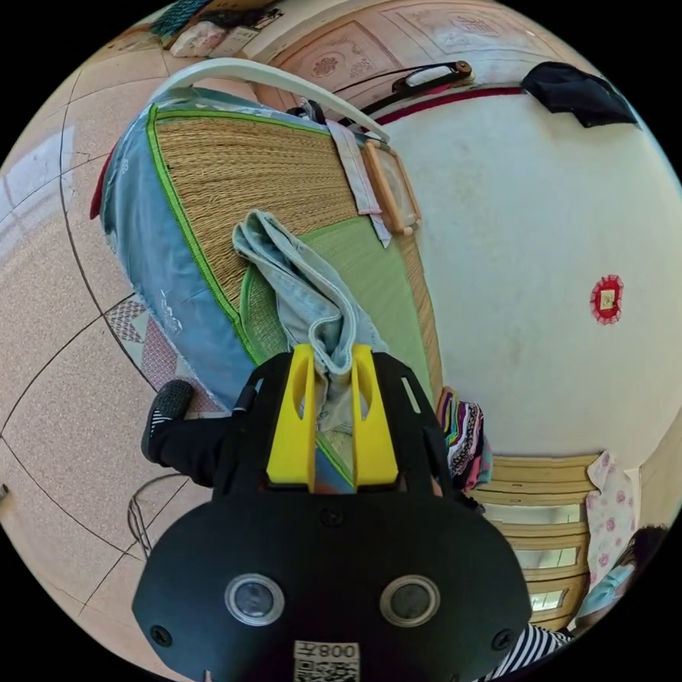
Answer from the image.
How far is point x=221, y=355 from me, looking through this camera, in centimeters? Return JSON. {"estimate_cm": 29.6}
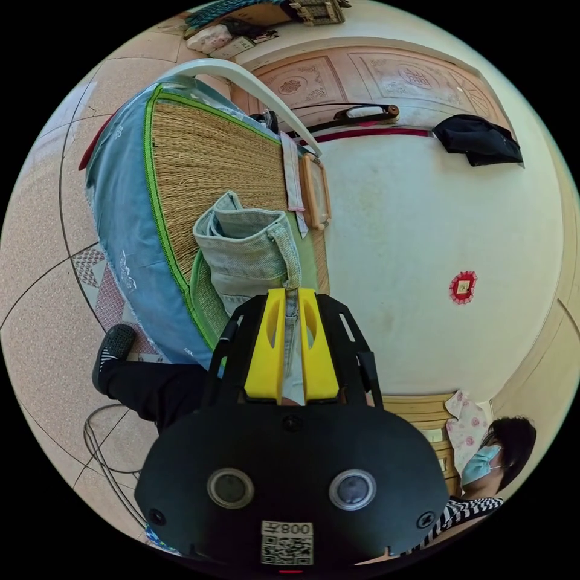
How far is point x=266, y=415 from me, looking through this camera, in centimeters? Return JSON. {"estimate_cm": 4.9}
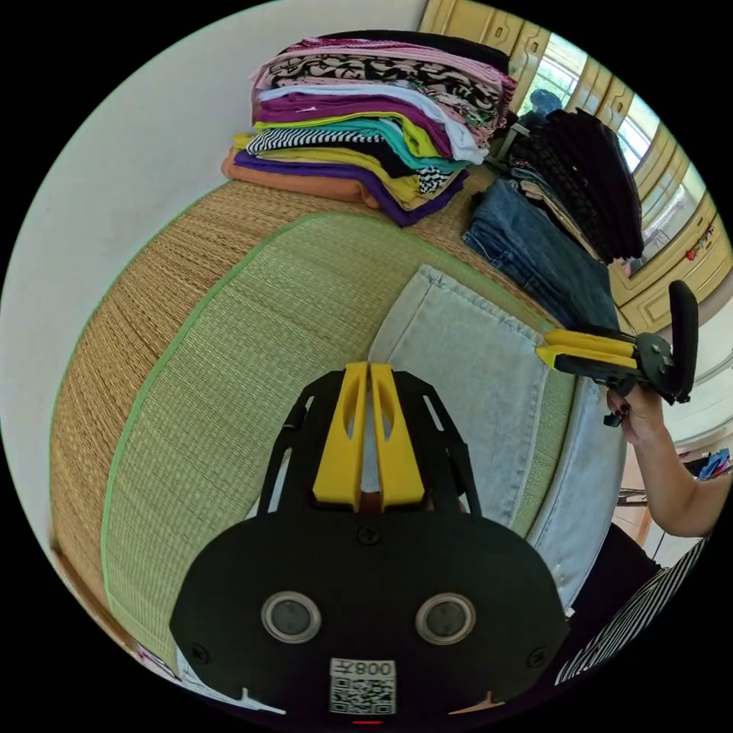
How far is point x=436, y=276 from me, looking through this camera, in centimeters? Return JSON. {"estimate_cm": 25.2}
